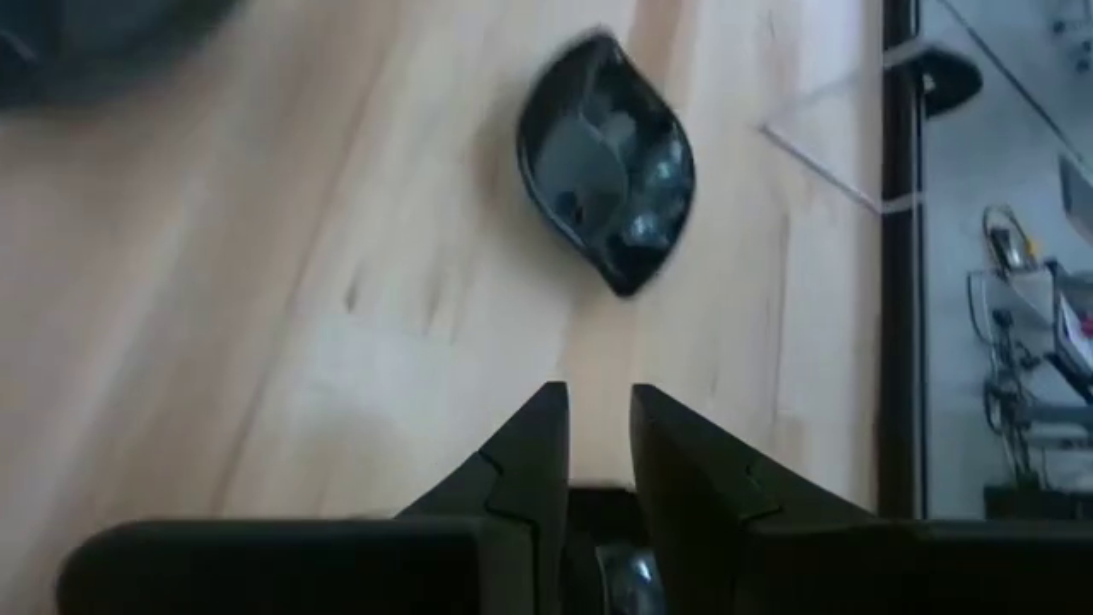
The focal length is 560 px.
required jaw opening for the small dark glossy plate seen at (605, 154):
8.5 cm
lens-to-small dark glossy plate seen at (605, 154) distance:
22.5 cm
